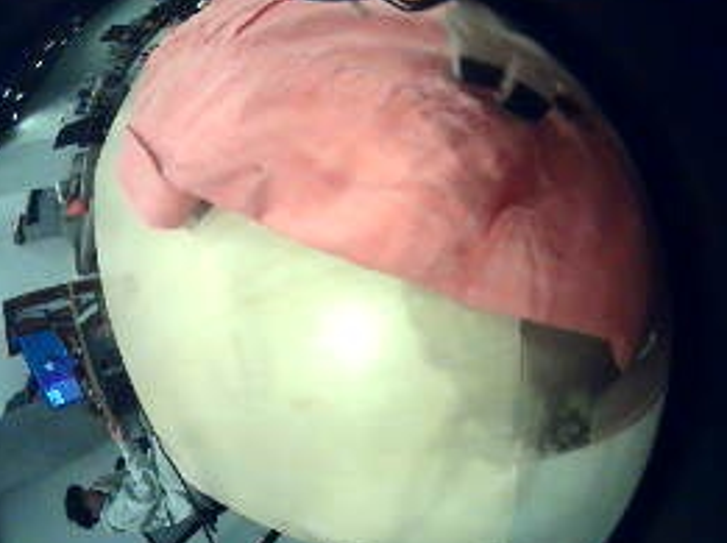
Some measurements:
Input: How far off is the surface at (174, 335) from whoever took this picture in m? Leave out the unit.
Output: 0.119
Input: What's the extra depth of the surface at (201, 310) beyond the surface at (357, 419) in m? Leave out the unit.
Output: 0.024
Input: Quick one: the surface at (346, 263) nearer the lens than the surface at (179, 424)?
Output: Yes.
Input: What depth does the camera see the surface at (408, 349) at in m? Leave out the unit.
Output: 0.078
